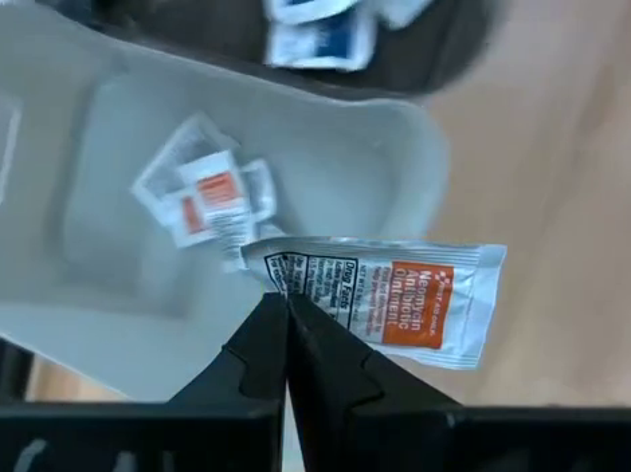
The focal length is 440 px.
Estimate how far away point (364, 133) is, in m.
0.22
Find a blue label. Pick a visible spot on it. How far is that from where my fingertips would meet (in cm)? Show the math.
Where the fingertips would meet: at (293, 321), depth ≈ 11.0 cm
Blue label: at (334, 26), depth ≈ 20.4 cm
Forward = object depth - fingertip depth = 20.4 - 11.0 = 9.4 cm
Right of the fingertips ≈ 2.9 cm
Down from the fingertips ≈ -12.2 cm
Distance = sqrt(forward^2 + right^2 + down^2) = sqrt(9.4^2 + 2.9^2 + (-12.2)^2) = 15.7 cm
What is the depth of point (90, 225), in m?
0.26
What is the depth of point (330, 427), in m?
0.07
